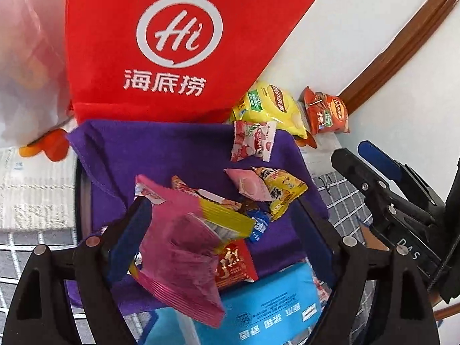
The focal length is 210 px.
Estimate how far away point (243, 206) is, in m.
0.256
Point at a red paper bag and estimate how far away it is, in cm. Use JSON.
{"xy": [181, 4], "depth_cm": 14.7}
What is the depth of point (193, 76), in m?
0.224
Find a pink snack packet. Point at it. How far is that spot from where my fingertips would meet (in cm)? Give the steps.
Where the fingertips would meet: at (220, 198), depth ≈ 13.1 cm
Pink snack packet: at (253, 139), depth ≈ 30.5 cm
Forward = object depth − fingertip depth = 30.5 − 13.1 = 17.4 cm
Right of the fingertips ≈ 4.9 cm
Down from the fingertips ≈ -4.3 cm
Total distance = √(forward² + right² + down²) = √(17.4² + 4.9² + (-4.3)²) = 18.6 cm
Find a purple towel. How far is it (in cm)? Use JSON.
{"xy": [114, 152], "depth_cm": 23.4}
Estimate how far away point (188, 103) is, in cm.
25.8
